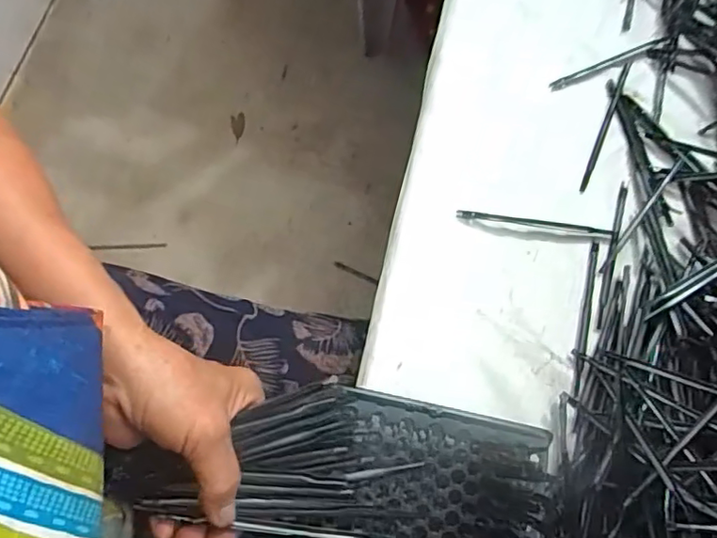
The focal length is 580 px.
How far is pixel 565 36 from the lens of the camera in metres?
0.536

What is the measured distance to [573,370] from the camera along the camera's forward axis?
458mm

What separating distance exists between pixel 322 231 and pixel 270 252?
0.336ft

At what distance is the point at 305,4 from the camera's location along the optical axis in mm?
1219

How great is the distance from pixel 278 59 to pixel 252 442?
983 mm

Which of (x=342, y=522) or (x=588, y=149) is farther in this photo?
(x=588, y=149)

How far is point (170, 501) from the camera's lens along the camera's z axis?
1.069 ft

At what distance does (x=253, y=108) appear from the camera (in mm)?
1147

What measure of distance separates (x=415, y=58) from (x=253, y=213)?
0.433 meters

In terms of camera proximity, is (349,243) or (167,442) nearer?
(167,442)

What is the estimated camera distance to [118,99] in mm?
1143

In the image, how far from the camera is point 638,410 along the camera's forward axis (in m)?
0.428

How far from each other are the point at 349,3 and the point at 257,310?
940 millimetres

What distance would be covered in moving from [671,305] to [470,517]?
0.772ft

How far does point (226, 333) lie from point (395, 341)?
5.20 inches

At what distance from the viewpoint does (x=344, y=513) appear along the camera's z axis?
1.107 ft

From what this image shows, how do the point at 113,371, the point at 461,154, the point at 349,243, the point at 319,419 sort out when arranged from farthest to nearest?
1. the point at 349,243
2. the point at 461,154
3. the point at 319,419
4. the point at 113,371

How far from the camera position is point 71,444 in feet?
0.796

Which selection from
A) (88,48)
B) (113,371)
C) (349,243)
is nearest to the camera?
(113,371)

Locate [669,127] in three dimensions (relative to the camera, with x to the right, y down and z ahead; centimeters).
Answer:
(28.0, -12.8, 52.7)

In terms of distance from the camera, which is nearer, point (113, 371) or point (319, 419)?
point (113, 371)

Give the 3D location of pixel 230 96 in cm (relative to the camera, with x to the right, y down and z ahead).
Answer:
(-25.3, -34.1, 115.3)

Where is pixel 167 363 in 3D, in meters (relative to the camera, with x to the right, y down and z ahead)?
(-0.100, 0.050, 0.306)
